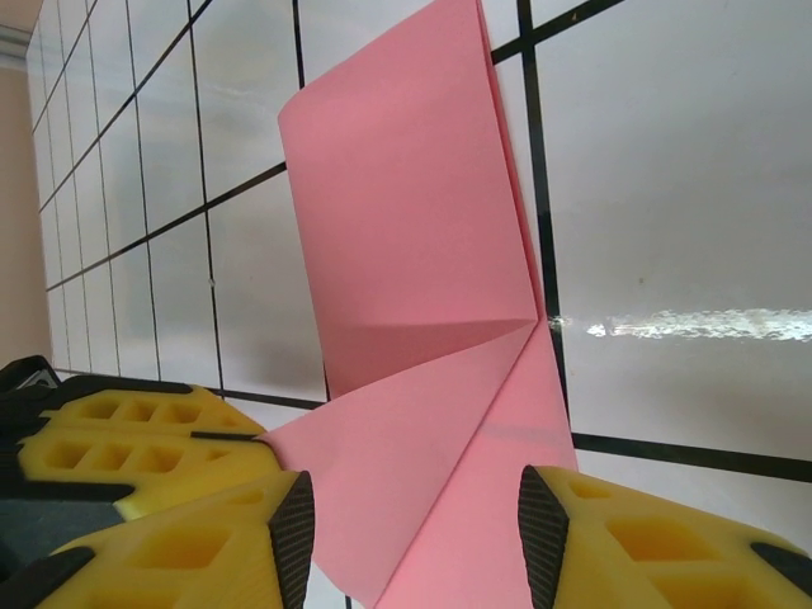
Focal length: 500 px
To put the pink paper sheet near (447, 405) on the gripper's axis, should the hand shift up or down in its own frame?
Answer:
It's down.
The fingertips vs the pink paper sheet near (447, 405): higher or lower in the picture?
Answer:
The fingertips are lower in the picture.
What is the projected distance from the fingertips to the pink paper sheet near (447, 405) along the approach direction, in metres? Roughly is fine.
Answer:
Around 0.06 m forward.
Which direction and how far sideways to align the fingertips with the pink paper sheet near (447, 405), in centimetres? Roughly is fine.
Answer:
Best guess: 1 cm to the right.
